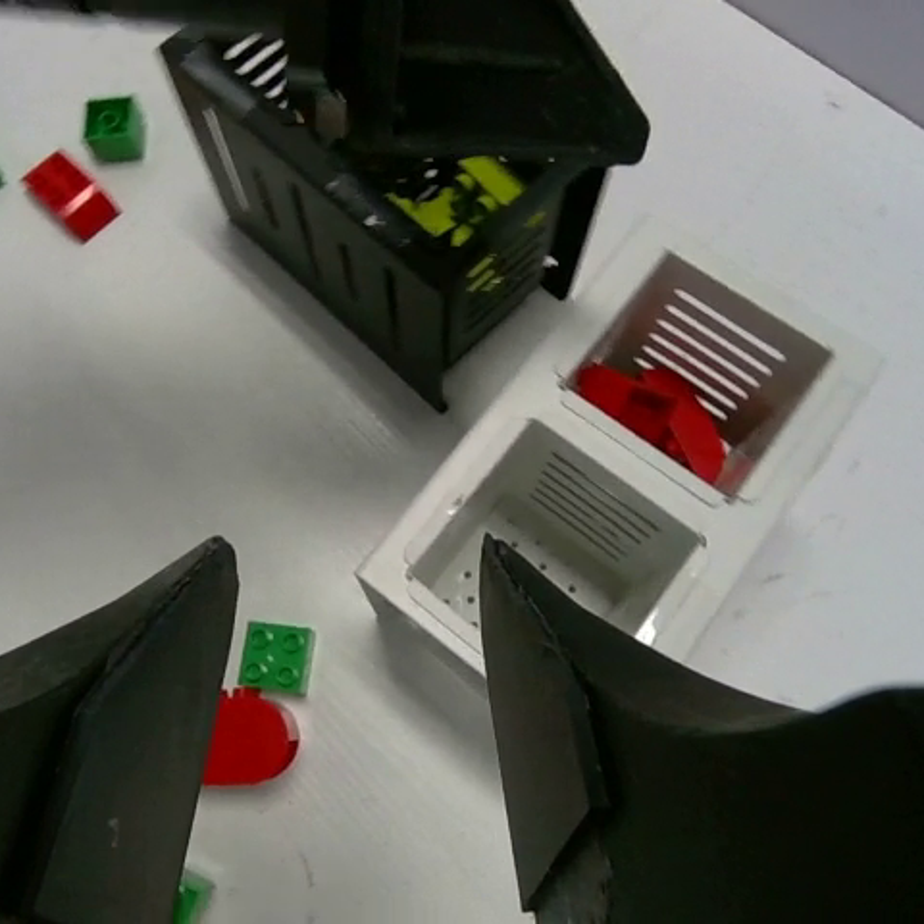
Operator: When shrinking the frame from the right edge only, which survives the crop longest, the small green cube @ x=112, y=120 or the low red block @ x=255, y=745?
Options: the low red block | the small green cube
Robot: the small green cube
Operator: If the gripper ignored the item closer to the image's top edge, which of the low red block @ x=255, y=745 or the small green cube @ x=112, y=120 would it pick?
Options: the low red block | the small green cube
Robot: the low red block
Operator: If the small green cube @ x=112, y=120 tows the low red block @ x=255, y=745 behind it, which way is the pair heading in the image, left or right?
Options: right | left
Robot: left
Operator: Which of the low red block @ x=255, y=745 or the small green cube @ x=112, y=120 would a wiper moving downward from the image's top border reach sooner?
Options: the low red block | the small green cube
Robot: the small green cube
